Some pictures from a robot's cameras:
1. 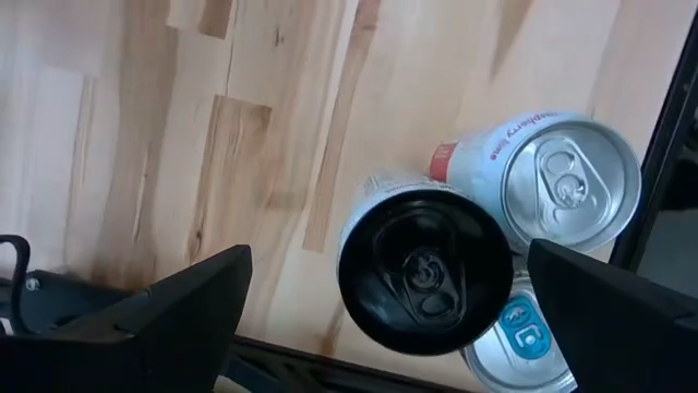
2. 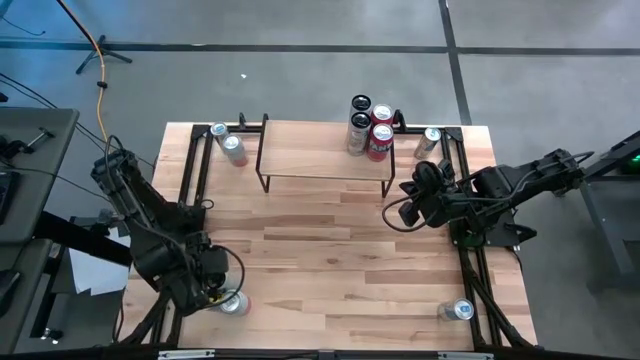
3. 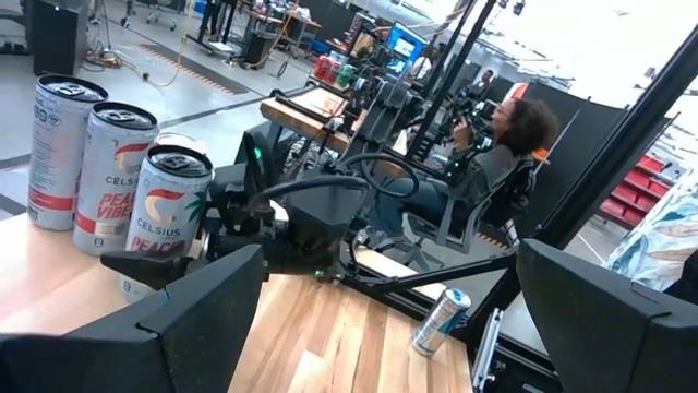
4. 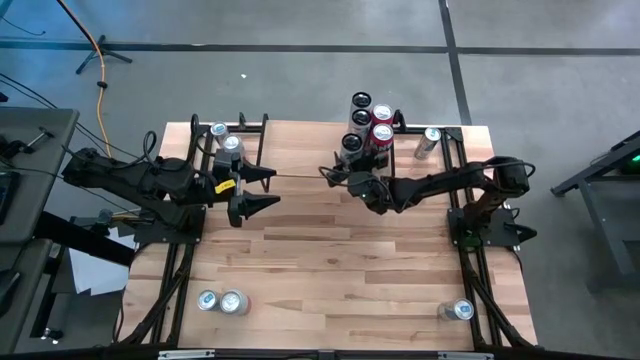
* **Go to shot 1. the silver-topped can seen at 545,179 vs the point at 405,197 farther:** The silver-topped can seen at 545,179
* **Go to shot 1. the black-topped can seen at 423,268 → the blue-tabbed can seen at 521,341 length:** 5.9 centimeters
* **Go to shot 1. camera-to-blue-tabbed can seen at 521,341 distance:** 13.6 centimeters
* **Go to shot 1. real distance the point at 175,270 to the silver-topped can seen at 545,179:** 26.2 centimeters
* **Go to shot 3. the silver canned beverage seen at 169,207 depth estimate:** 31.1 centimeters
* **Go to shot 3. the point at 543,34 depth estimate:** 442.0 centimeters
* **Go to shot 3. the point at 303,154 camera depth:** 284.0 centimeters
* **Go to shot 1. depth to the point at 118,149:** 26.3 centimeters
